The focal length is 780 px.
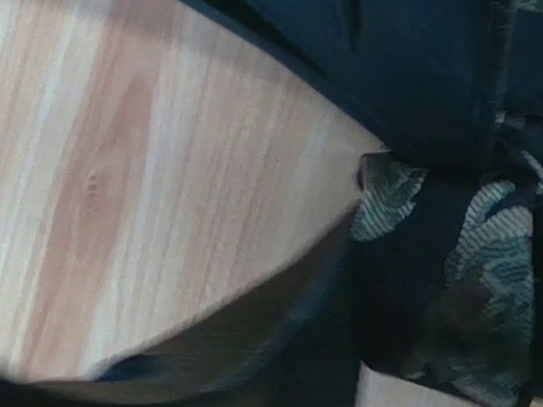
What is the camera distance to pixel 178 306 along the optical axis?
173mm

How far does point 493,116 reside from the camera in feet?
0.378

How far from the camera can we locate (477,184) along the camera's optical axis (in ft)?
0.404

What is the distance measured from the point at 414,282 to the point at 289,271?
0.024 m

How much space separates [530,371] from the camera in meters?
0.126

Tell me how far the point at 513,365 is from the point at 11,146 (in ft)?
0.370

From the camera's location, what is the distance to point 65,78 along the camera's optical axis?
6.82 inches

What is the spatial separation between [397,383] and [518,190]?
5.6cm

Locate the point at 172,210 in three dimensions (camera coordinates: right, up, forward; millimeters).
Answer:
(-19, -1, 170)

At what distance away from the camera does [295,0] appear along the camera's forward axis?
0.112 meters

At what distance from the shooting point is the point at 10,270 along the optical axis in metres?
0.183

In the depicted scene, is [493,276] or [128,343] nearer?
[493,276]

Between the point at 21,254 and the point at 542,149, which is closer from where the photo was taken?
the point at 542,149

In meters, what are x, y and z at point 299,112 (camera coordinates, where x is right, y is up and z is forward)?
(0.006, 0.018, 0.159)

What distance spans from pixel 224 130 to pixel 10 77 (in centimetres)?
4.6

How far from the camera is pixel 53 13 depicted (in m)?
0.172

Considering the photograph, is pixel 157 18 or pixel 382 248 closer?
pixel 382 248

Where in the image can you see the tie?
(467, 304)
